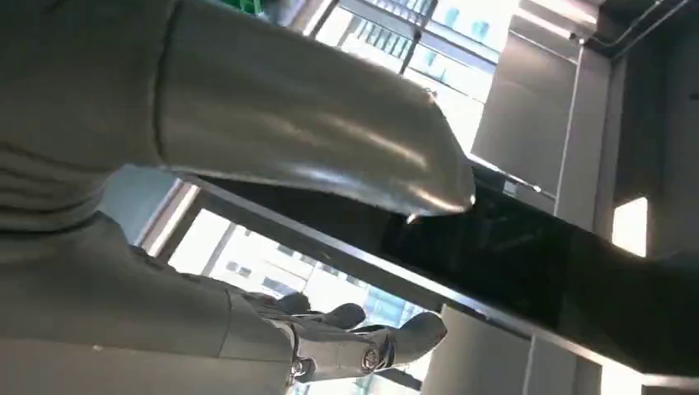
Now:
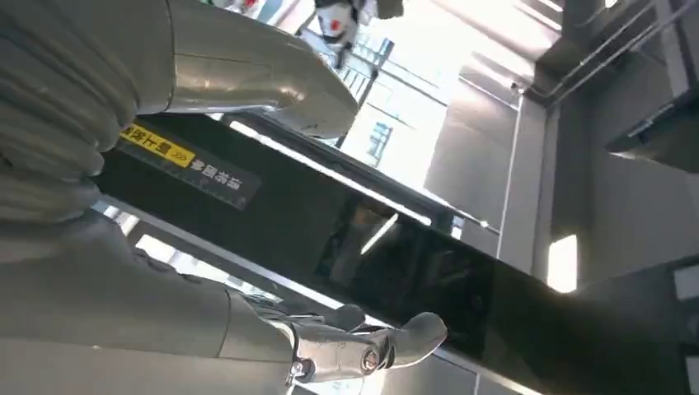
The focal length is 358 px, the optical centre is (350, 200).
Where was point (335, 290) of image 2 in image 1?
[400, 257]
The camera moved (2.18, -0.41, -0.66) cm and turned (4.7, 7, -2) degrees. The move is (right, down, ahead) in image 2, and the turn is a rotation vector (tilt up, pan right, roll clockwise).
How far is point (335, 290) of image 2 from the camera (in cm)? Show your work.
In image 1: (400, 257)
Lens distortion: small
Without the rotation = (400, 257) rotated by (-4.7, -7, 2) degrees = (354, 288)
Shift in x = 354 - 335 = 19 px
Pixels from centre = 354 - 350 = 4 px
Depth = (focal length * move right - pixels from centre * move ahead) / shift = (358 * 2.18 - 4 * (-0.66)) / 19 = (780.44 - (-2.64)) / 19 = 783.08 / 19 = 41.2 cm
